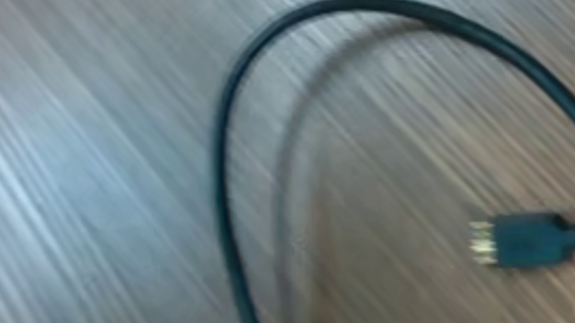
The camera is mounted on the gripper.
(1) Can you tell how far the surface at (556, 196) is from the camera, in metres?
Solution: About 0.209m.
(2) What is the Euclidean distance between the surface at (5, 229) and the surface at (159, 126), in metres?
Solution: About 0.088m.
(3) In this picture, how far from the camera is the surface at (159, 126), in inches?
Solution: About 10.9in.
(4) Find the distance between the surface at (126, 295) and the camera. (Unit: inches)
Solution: About 11.0in.
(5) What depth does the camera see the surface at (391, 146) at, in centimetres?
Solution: About 23.4cm.
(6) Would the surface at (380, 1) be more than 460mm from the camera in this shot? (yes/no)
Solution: No.
